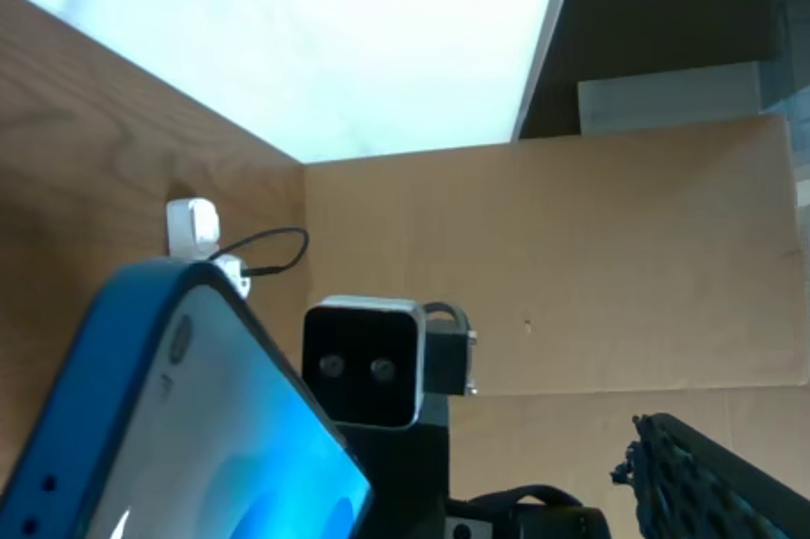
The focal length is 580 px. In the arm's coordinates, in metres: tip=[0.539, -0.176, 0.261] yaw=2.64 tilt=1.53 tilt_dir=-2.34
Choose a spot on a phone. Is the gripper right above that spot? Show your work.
Phone: at (223, 479)
Going straight down, the gripper lands at: (301, 453)
Error right in the picture ≈ -0.025 m
Error up in the picture ≈ -0.016 m
Picture right, in the arm's axes = (cos(yaw), sin(yaw)) = (cos(2.64), sin(2.64)) = (-0.877, 0.481)
Picture up, in the arm's axes = (-sin(yaw), cos(yaw)) = (-0.481, -0.877)
Move = error right × picture right + error up × picture up = -0.025 × (-0.877, 0.481) + (-0.016) × (-0.481, -0.877) = (0.030, 0.002) m
Goal = tip + move = (0.539, -0.176) + (0.030, 0.002) = (0.569, -0.174) m
Length of the move = √(0.030² + 0.002²) = 0.030 m
Lined up (within 0.02 m)? 0.030 ≥ 0.02, so no
